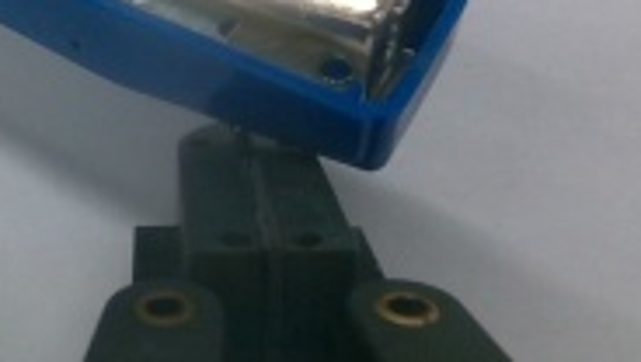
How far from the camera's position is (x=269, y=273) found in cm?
7.4

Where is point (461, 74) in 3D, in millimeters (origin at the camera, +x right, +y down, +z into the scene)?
(24, -19, 138)

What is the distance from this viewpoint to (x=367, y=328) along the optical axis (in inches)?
2.67

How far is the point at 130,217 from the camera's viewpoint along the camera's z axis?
0.114 m

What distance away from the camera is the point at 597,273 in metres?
0.122

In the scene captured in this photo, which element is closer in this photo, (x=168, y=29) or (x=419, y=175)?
(x=168, y=29)

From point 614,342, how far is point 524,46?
0.053 metres

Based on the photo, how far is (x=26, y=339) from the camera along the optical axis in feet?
0.334

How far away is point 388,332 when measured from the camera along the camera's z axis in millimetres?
67

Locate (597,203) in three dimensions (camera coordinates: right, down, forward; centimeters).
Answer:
(4.2, 0.3, 12.9)

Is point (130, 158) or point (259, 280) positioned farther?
point (130, 158)

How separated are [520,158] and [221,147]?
0.057 meters

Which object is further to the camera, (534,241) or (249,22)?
(534,241)

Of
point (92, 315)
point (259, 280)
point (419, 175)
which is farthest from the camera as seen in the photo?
point (419, 175)

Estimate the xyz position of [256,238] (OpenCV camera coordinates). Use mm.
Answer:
(-7, 6, 76)

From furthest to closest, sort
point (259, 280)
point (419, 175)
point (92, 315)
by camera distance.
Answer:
point (419, 175), point (92, 315), point (259, 280)

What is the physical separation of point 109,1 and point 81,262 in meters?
0.041

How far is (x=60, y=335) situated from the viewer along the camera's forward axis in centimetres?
10.3

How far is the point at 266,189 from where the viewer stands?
0.085 m

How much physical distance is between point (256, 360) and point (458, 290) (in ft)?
0.161

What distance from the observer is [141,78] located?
90 millimetres
